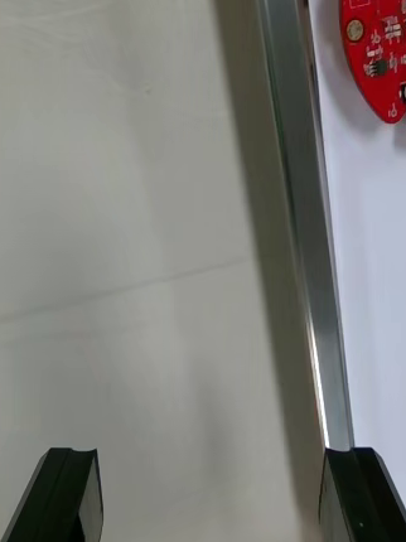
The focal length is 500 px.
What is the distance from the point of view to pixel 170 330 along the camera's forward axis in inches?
7.56

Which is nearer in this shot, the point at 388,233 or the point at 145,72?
the point at 145,72

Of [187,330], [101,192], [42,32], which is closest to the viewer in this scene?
[42,32]

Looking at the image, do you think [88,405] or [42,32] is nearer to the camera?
[42,32]

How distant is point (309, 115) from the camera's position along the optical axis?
6.66 inches

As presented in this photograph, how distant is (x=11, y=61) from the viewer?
14.7 centimetres

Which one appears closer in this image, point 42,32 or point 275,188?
point 42,32

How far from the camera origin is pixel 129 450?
20.8 centimetres

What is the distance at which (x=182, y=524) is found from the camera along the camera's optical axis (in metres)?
0.23

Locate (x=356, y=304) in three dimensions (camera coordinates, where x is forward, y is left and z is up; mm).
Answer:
(205, -63, -13)

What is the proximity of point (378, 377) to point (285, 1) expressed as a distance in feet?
0.52

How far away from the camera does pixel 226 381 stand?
20.6 centimetres

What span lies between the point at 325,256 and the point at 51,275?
0.10 meters

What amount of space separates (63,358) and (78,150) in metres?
0.08

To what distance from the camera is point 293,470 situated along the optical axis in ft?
0.76

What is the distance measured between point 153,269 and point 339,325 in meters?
0.08

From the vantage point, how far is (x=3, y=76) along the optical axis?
14.8 centimetres

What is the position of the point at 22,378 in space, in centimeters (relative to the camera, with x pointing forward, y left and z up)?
(18.6, 6.6, -3.9)

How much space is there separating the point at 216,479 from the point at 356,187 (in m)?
0.14

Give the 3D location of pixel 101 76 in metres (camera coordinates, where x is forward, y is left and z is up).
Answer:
(0.154, 0.032, 0.062)

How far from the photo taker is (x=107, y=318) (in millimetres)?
185

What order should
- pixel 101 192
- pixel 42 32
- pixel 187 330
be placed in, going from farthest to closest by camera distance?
1. pixel 187 330
2. pixel 101 192
3. pixel 42 32
